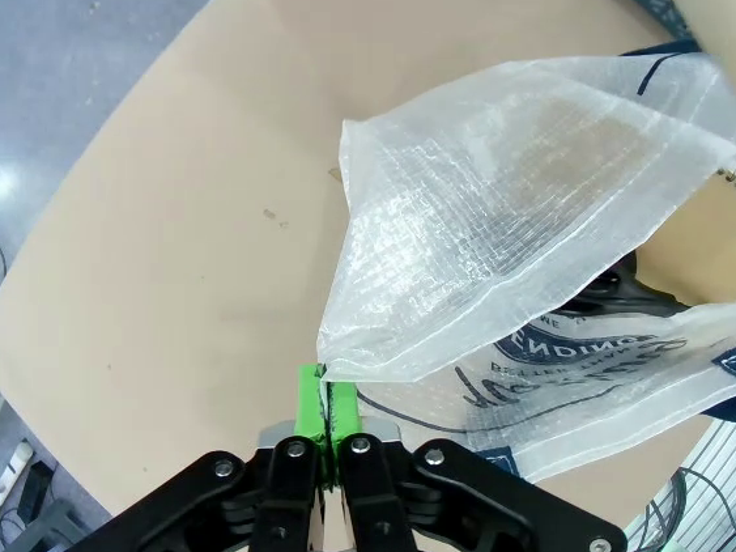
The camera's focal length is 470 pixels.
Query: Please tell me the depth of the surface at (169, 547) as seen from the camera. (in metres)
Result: 0.081 m
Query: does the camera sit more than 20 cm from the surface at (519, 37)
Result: yes
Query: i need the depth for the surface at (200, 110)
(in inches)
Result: 13.8 in
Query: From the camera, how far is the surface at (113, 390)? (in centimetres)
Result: 36.1 cm
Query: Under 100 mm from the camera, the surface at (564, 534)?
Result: yes
